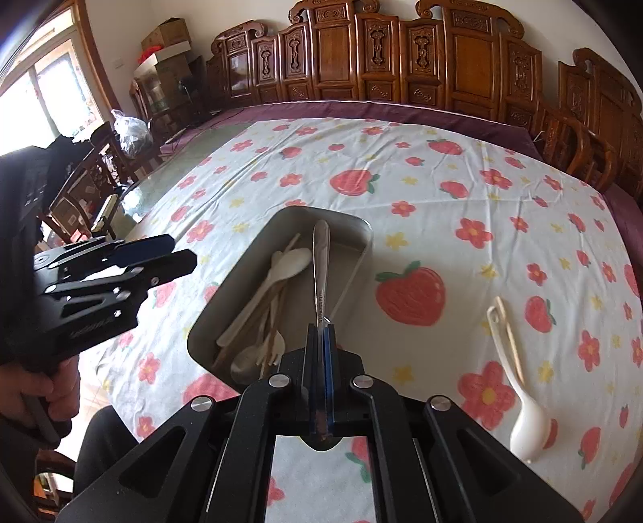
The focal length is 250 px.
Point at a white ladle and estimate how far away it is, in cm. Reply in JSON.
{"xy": [293, 262], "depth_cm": 28.8}
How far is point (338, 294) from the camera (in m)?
0.273
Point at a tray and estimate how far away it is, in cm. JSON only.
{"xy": [351, 233], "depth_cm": 28.5}
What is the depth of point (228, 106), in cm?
141.6
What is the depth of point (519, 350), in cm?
19.1
